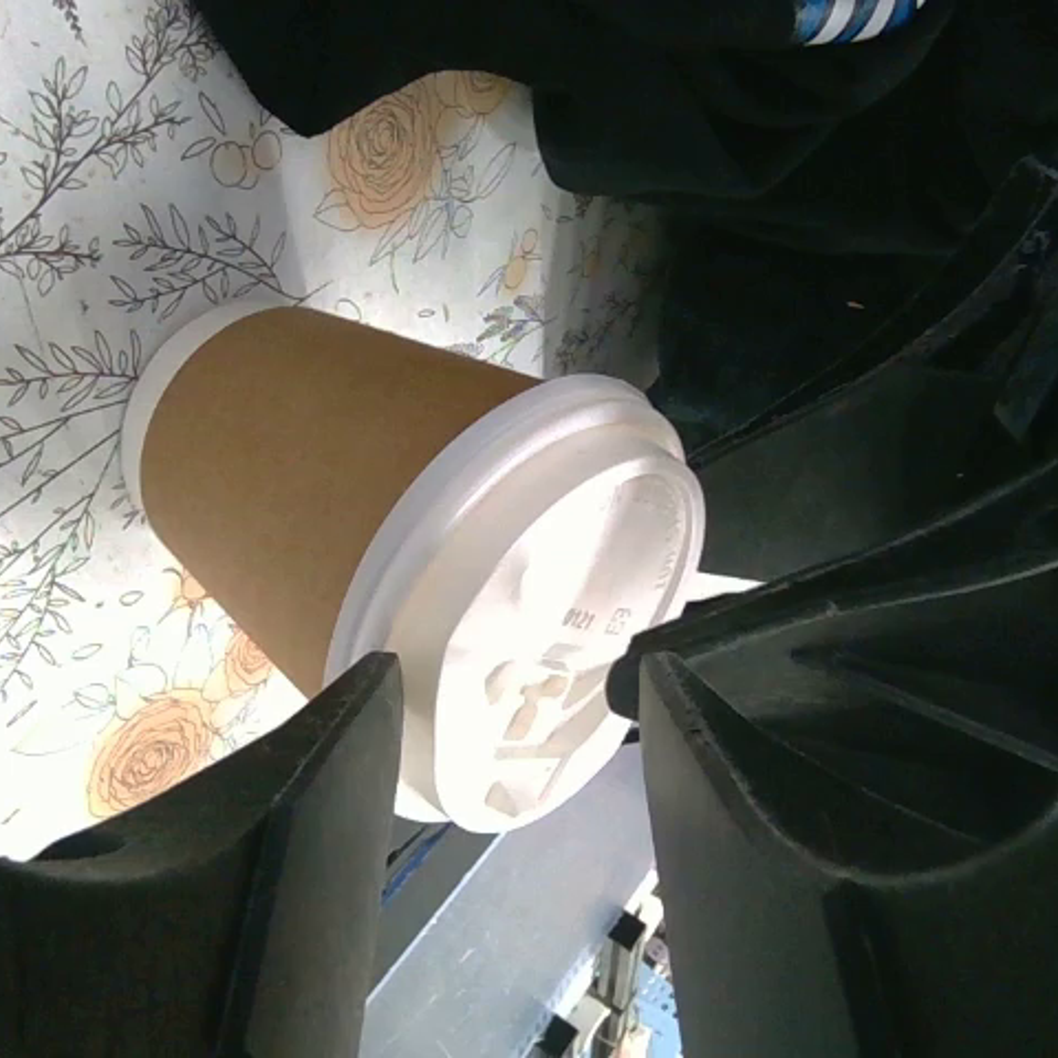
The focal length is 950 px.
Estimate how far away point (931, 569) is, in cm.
14.8
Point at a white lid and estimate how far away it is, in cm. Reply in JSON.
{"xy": [536, 545], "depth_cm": 15.2}
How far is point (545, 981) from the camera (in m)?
0.724
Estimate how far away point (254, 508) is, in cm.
17.8
